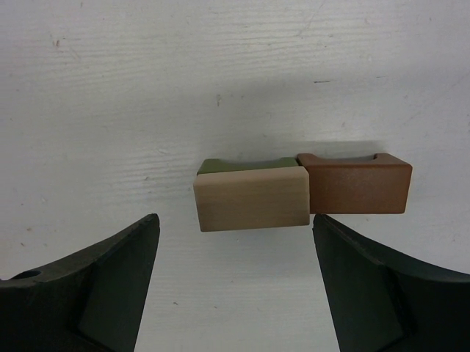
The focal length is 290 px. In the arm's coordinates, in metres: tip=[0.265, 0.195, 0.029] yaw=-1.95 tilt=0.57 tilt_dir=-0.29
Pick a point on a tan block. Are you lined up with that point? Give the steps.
Tan block: pixel (261, 198)
Going straight down, the gripper lands at: (238, 215)
Gap right in the picture ≈ 0.012 m
Gap up in the picture ≈ 0.009 m
Picture right, in the arm's axes = (cos(yaw), sin(yaw)) = (cos(-1.95), sin(-1.95)) = (-0.370, -0.929)
Picture up, in the arm's axes = (-sin(yaw), cos(yaw)) = (0.929, -0.370)
Move = gap right · picture right + gap up · picture up = 0.012 · (-0.370, -0.929) + 0.009 · (0.929, -0.370) = (0.004, -0.014) m
Target = tip + move = (0.265, 0.195) + (0.004, -0.014) = (0.269, 0.181) m
Distance to move = √(0.004² + (-0.014)²) = 0.015 m
Lined up (within 0.02 m)? 0.015 < 0.02, so yes
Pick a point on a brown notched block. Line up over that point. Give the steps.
Brown notched block: pixel (351, 186)
Going straight down, the gripper lands at: (238, 215)
Gap right in the picture ≈ 0.060 m
Gap up in the picture ≈ 0.011 m
Picture right, in the arm's axes = (cos(yaw), sin(yaw)) = (cos(-1.95), sin(-1.95)) = (-0.370, -0.929)
Picture up, in the arm's axes = (-sin(yaw), cos(yaw)) = (0.929, -0.370)
Move = gap right · picture right + gap up · picture up = 0.060 · (-0.370, -0.929) + 0.011 · (0.929, -0.370) = (-0.012, -0.060) m
Target = tip + move = (0.265, 0.195) + (-0.012, -0.060) = (0.253, 0.135) m
Distance to move = √((-0.012)² + (-0.060)²) = 0.061 m
Lined up before moving (within 0.02 m)? 0.061 ≥ 0.02, so no
